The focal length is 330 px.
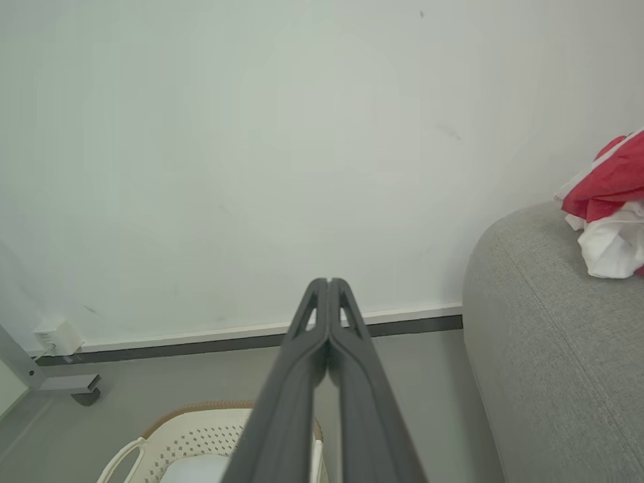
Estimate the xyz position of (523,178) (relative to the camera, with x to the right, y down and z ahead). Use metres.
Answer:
(0.345, -0.109, 0.556)

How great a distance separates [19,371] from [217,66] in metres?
0.85

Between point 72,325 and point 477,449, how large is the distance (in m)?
1.03

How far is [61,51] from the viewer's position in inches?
22.25

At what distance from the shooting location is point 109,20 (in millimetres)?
534

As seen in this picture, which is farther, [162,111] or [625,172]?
[162,111]

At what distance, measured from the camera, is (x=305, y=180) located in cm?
61.2

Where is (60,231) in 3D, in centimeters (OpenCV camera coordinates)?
(-58.9, -2.2, 74.4)

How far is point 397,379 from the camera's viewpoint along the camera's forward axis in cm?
64.3

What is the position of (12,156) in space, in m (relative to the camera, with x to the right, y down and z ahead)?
(-0.630, -0.173, 0.672)

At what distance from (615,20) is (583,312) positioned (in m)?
0.45

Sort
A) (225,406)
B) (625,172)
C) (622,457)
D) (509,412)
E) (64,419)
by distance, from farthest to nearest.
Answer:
1. (64,419)
2. (225,406)
3. (509,412)
4. (625,172)
5. (622,457)

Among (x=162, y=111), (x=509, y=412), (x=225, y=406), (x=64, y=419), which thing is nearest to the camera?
(x=509, y=412)

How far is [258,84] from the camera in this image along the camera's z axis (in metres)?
0.55

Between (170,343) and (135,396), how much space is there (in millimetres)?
145

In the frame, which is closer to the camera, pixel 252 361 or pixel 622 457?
pixel 622 457

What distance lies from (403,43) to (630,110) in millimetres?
366

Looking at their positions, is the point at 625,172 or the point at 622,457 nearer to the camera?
the point at 622,457

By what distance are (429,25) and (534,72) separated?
0.17m

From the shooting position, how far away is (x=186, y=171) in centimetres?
63.6

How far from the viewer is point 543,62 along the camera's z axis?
47.6cm

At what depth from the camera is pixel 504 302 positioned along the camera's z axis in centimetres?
34.9

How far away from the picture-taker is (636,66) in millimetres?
458
